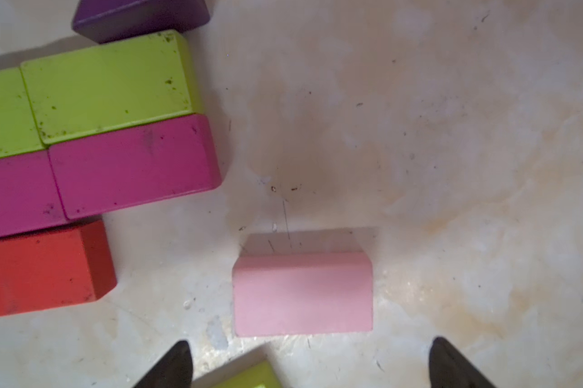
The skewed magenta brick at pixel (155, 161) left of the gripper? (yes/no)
Yes
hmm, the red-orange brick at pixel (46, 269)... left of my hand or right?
To line up with the red-orange brick at pixel (46, 269), the gripper must shift left.
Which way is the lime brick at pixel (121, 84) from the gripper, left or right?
In the photo, the lime brick at pixel (121, 84) is found to the left of the gripper.
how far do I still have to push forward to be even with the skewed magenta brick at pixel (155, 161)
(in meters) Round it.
Depth-wise, along the approach, the skewed magenta brick at pixel (155, 161) lies in front of the fingers by 0.05 m.
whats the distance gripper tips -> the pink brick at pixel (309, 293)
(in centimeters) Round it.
The pink brick at pixel (309, 293) is located 4 cm from the end effector's fingertips.
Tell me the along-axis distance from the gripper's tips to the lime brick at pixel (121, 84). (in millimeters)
The fingertips would draw level with the lime brick at pixel (121, 84) after a forward move of 59 mm.
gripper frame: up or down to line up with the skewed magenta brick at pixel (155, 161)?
For pointing at the skewed magenta brick at pixel (155, 161), the required vertical shift in the gripper's frame is up.
